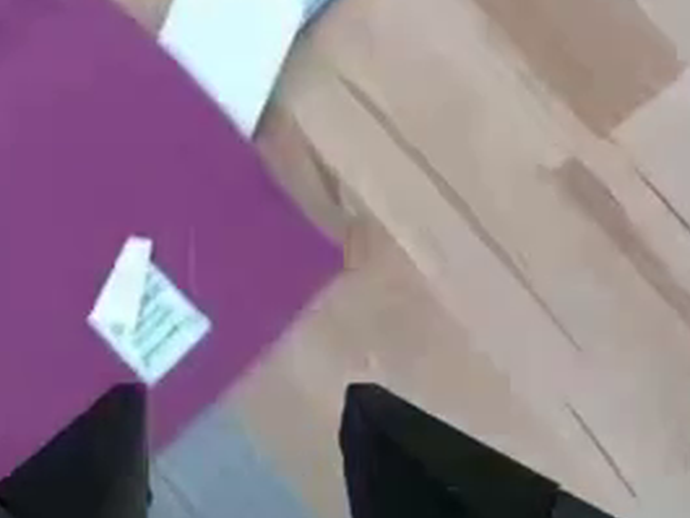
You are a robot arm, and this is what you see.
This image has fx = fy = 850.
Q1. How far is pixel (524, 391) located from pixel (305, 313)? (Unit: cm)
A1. About 6.2 cm.

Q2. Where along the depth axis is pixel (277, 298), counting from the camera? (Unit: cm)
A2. About 23.8 cm.

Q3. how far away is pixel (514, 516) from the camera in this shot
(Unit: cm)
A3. About 7.3 cm.

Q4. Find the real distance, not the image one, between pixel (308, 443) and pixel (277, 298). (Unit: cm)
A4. About 4.2 cm.

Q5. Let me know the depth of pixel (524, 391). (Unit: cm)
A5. About 24.2 cm.

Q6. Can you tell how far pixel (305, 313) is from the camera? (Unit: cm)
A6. About 23.9 cm.

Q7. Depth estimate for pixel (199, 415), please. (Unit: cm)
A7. About 23.6 cm.

